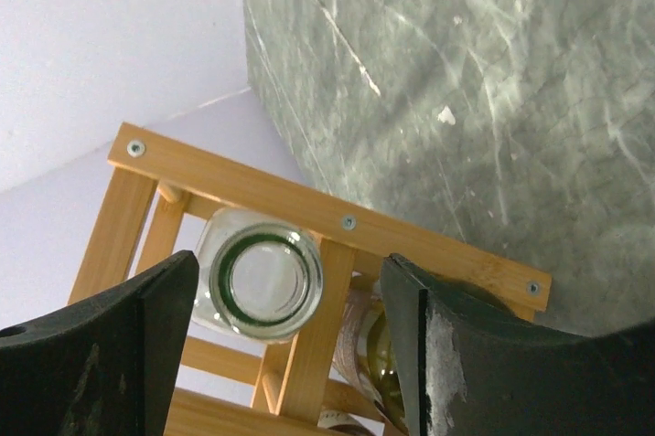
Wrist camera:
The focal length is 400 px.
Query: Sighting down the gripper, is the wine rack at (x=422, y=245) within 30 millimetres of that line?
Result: no
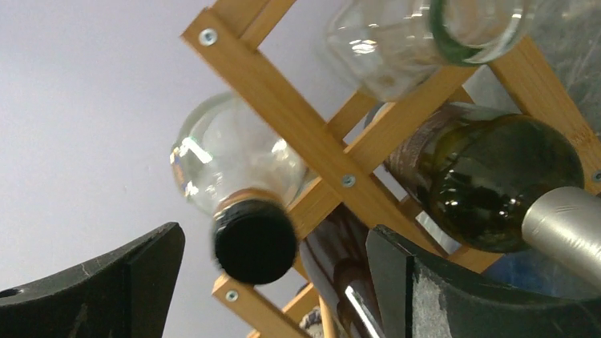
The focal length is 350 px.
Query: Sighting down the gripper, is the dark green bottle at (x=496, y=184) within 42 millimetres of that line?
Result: no
